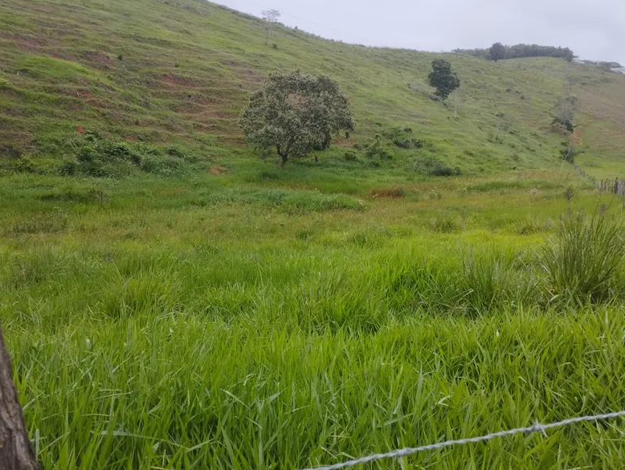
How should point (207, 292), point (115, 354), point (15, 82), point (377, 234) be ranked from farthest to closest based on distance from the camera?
point (15, 82) → point (377, 234) → point (207, 292) → point (115, 354)

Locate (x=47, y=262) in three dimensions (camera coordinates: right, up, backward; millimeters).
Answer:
(-3792, -393, -5815)

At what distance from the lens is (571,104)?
68141 mm

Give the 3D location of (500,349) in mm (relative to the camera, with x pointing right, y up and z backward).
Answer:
(1208, -731, -2545)

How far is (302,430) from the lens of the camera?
175cm

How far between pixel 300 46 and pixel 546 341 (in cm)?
7152

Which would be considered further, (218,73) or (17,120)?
(218,73)

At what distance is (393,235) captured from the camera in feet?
29.2

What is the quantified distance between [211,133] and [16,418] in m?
33.1

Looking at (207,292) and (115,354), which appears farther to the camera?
(207,292)

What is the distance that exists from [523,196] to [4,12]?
45584 millimetres

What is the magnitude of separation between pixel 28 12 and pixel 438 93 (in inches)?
2067

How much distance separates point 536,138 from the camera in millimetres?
56219

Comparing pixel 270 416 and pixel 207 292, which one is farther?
pixel 207 292

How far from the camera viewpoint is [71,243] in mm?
8917

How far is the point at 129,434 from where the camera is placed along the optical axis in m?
1.61

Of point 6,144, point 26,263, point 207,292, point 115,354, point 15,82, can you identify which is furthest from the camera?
point 15,82

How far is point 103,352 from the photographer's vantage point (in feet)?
7.56

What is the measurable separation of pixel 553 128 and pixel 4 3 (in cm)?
7196

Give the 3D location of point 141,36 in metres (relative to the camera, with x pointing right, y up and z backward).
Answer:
(-18.49, 21.52, -44.02)

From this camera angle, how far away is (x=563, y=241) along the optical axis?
4.15 metres

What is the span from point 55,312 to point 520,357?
3893 millimetres

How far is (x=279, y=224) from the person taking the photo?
503 inches
